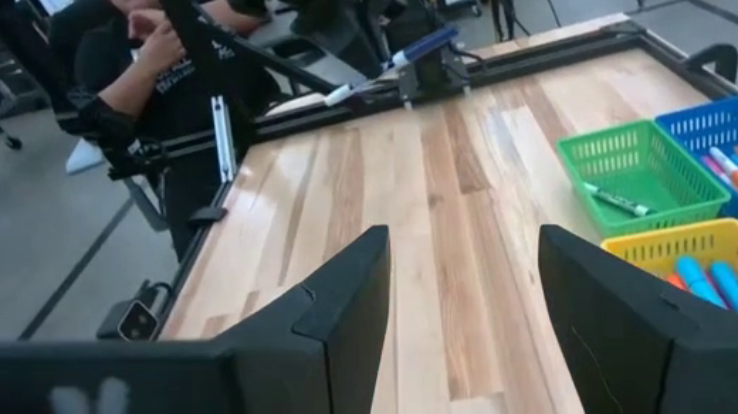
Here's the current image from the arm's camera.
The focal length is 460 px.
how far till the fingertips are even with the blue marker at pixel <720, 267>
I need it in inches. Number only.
8.7
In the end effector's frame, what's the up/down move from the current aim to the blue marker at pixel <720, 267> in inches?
6.2 down
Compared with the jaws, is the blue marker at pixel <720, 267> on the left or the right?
right
